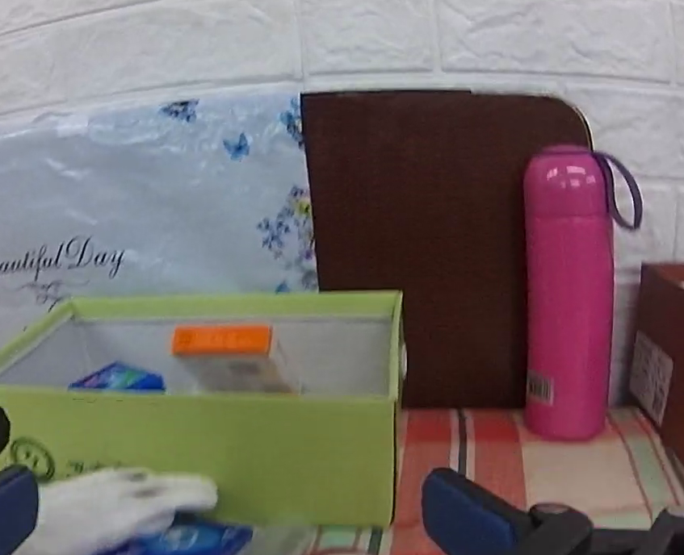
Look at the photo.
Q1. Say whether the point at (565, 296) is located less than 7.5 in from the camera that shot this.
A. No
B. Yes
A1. A.

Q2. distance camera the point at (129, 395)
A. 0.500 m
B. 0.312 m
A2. B.

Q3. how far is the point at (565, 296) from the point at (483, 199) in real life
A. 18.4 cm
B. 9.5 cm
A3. B.

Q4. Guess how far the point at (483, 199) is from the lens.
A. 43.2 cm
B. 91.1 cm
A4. A.

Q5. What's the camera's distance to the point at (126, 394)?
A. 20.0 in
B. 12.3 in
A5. B.

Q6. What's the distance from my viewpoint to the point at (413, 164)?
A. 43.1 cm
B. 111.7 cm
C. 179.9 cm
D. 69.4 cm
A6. A.

